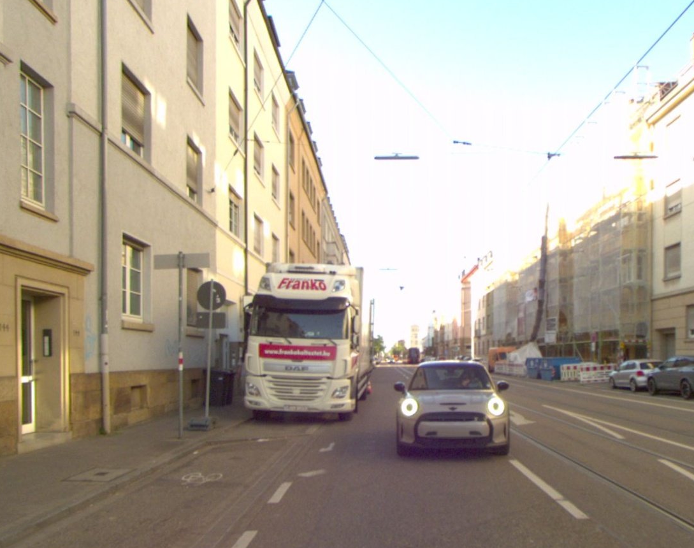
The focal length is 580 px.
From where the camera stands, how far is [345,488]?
704 cm

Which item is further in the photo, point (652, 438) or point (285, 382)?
point (285, 382)

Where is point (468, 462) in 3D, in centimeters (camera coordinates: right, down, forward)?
(186, 283, 829)

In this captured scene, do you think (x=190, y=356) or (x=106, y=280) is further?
(x=190, y=356)

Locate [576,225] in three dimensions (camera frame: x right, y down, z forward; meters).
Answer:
(15.67, -3.12, 38.98)

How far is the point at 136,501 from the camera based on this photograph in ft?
21.6

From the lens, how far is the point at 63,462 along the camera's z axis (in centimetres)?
845

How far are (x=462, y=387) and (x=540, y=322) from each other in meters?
37.6

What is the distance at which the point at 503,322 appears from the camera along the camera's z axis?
204 ft

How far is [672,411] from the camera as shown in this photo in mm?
15251

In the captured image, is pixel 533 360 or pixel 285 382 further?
pixel 533 360

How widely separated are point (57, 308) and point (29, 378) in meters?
1.17

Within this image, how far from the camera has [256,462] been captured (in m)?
8.88

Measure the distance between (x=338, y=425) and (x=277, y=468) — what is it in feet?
17.3

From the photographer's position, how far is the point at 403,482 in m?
7.16

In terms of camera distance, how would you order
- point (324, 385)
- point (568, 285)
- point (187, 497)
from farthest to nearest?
point (568, 285)
point (324, 385)
point (187, 497)

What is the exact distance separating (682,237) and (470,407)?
25.3m

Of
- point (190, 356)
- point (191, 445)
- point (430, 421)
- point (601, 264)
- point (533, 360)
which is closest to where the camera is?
point (430, 421)

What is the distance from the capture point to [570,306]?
41.6m

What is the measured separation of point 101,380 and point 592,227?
32.5 metres

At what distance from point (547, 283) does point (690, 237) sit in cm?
1820

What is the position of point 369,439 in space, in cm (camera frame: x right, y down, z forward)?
(48, 332, 1121)

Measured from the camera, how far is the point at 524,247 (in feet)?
177
